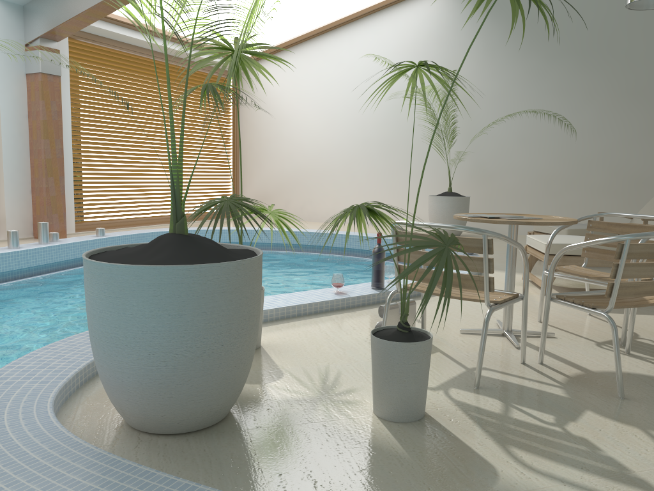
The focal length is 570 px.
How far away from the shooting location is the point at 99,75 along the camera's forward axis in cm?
906

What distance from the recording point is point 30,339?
13.2 feet

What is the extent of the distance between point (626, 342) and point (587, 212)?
255 inches

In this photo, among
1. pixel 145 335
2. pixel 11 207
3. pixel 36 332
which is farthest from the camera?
pixel 11 207

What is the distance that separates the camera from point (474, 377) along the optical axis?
2.71 metres

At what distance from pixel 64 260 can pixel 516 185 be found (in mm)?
6975

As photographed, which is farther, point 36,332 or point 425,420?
point 36,332

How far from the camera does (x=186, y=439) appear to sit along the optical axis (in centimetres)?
203

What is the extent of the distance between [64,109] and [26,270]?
111 inches

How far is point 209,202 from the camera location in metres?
2.74

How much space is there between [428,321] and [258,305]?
6.15 ft

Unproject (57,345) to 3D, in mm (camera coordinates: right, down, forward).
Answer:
(-1340, 497, 2818)

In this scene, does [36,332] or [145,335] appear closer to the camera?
[145,335]

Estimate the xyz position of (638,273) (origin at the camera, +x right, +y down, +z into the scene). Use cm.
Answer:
(141, 13, 256)

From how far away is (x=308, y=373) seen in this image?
8.92 feet

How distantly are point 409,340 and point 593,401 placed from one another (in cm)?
92

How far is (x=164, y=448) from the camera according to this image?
196 centimetres

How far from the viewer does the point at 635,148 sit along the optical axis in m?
8.62

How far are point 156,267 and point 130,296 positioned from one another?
0.14 metres

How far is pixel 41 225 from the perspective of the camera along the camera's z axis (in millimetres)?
6557

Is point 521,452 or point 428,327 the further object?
point 428,327

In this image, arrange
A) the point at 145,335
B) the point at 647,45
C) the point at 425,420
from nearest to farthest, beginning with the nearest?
the point at 145,335 < the point at 425,420 < the point at 647,45

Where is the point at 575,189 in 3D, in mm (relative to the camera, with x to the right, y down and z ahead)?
(3983, -895, 9069)
